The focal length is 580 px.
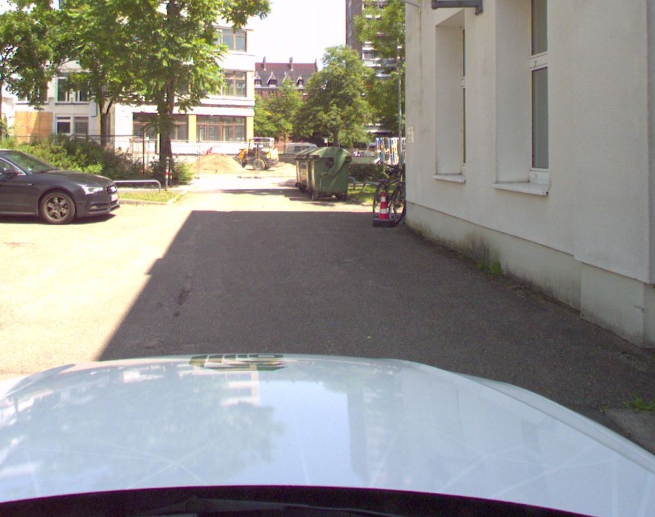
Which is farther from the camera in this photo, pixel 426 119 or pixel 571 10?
pixel 426 119

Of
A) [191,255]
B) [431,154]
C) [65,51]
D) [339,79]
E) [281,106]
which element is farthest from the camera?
[281,106]

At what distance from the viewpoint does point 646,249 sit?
4673 millimetres

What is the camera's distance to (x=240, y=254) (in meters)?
8.00

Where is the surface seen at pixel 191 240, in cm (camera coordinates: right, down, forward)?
(-212, -25, 890)

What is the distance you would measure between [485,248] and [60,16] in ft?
66.4

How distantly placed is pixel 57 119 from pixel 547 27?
170ft

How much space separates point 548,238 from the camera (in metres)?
6.13

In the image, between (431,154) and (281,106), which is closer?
(431,154)

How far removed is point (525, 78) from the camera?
7.00 meters

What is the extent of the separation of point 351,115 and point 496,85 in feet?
183

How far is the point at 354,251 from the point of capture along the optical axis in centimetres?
837

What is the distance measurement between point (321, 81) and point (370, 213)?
5218 cm

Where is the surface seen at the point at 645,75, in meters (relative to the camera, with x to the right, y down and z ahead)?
(2.28, -1.34, 4.47)

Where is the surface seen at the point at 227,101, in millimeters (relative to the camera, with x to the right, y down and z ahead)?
(-9015, -13871, 50138)

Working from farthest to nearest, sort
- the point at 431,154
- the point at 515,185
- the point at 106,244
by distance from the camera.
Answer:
the point at 431,154
the point at 106,244
the point at 515,185

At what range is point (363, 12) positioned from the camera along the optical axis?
21.2 meters

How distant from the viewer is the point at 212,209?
1294 cm

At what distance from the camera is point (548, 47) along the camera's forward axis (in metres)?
5.74

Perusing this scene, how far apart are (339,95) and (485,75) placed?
57.9 m

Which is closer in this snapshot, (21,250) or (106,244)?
(21,250)

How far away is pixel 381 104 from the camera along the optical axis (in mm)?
25884

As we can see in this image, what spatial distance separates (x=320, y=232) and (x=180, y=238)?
7.75 ft
